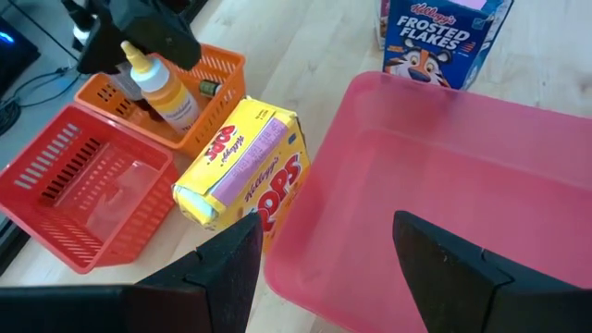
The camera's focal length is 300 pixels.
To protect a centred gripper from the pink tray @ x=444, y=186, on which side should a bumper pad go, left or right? right
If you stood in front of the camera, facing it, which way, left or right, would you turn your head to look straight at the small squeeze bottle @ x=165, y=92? right
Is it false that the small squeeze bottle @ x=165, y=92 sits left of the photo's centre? no
